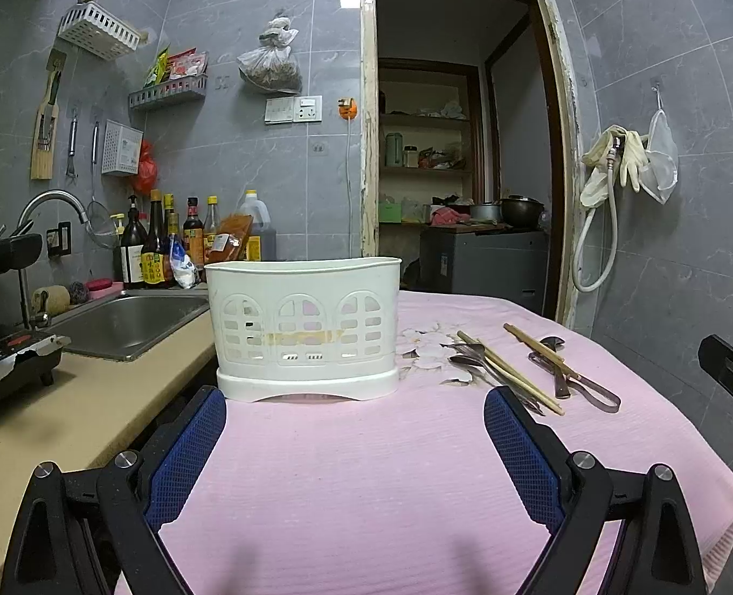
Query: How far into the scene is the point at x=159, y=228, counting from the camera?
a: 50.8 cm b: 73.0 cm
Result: b
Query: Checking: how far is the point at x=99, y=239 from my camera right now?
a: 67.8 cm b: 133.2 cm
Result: a
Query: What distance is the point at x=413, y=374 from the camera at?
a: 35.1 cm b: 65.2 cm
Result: a
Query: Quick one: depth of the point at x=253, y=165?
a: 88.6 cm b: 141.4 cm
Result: a
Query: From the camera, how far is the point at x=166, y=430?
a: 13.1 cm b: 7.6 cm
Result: b
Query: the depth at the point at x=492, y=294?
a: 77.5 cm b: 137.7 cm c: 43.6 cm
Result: b
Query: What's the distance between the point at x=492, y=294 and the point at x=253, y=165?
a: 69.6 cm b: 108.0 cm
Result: b
